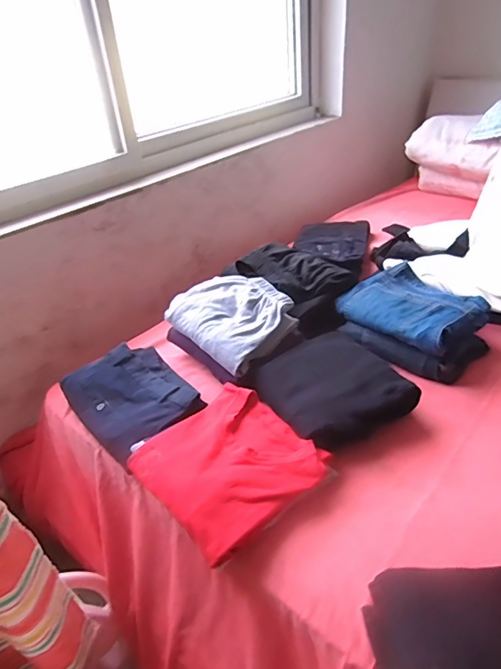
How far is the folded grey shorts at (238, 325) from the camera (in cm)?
92.4
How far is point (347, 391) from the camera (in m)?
0.780
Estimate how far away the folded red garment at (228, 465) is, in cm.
69.7
